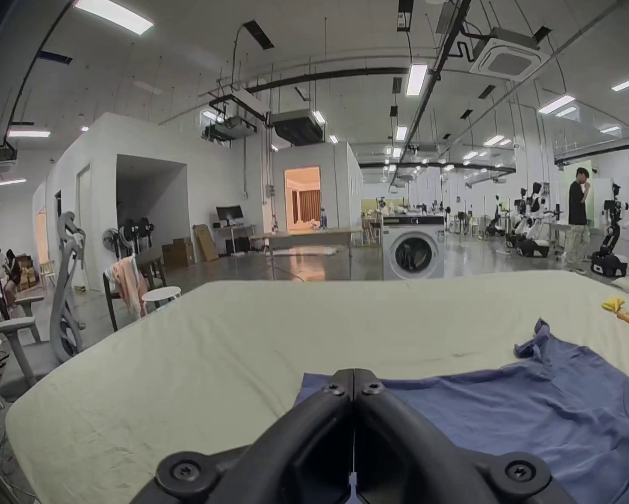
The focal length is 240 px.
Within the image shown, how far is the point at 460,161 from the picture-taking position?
23.731 feet

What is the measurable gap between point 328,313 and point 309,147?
7.065 m

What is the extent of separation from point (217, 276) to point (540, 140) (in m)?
8.795

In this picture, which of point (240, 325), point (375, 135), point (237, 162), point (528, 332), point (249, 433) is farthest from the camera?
point (375, 135)

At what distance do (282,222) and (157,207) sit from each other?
3668 mm

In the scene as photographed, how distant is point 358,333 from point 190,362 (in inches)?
16.13

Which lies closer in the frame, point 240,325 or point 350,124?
point 240,325

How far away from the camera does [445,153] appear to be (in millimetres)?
7224

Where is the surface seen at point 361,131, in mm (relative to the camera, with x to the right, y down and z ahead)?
(1702, -4713, 8577)

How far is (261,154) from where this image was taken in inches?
259.49

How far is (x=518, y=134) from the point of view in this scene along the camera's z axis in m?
4.836

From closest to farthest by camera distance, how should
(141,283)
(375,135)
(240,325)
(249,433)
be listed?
(249,433)
(240,325)
(141,283)
(375,135)

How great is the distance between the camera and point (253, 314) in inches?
28.78

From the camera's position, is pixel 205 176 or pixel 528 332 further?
pixel 205 176

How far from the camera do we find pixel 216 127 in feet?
18.337

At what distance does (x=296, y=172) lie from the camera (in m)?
7.529

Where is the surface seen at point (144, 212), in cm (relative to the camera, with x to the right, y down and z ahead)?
(-450.1, -107.9, 542.0)

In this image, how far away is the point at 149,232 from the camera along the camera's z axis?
360.0 cm

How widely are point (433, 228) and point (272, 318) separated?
1.809 m

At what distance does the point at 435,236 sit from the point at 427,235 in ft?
0.258

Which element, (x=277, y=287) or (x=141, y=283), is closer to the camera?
(x=277, y=287)

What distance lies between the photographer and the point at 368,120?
8390 mm

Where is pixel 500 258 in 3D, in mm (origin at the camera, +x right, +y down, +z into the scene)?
(3524, 80, 3685)
